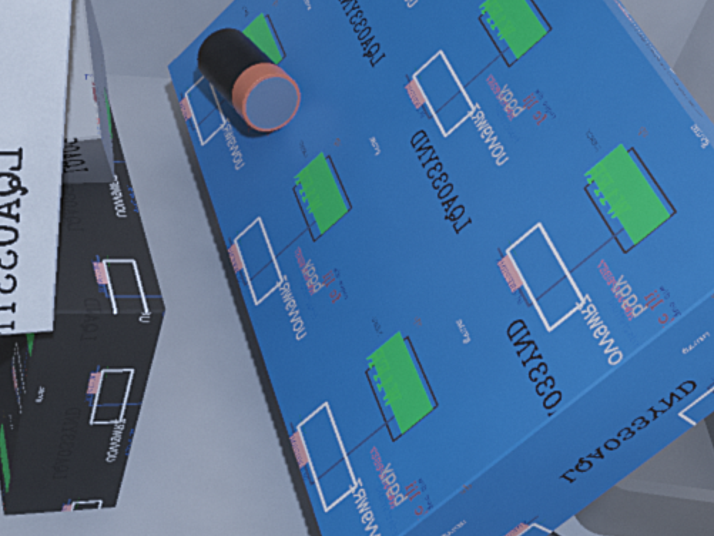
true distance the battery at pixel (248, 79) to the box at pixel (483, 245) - 14.2 cm
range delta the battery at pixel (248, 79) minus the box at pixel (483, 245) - 8.8 cm
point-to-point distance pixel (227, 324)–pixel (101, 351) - 14.7 cm
